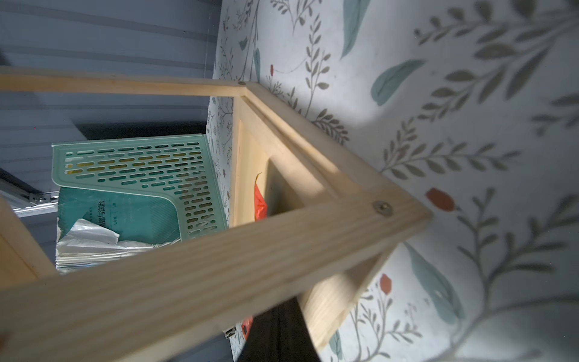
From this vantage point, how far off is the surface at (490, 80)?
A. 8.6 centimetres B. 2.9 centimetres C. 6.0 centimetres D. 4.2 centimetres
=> C.
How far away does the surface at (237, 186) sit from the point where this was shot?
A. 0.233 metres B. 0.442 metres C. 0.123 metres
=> A.
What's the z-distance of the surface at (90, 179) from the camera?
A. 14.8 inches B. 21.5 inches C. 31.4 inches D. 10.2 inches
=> A.
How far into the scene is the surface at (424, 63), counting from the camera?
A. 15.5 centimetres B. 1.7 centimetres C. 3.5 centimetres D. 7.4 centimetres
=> D.
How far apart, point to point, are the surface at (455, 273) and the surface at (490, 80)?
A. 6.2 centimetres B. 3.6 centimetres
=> A.
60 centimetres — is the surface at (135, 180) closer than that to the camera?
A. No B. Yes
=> B.
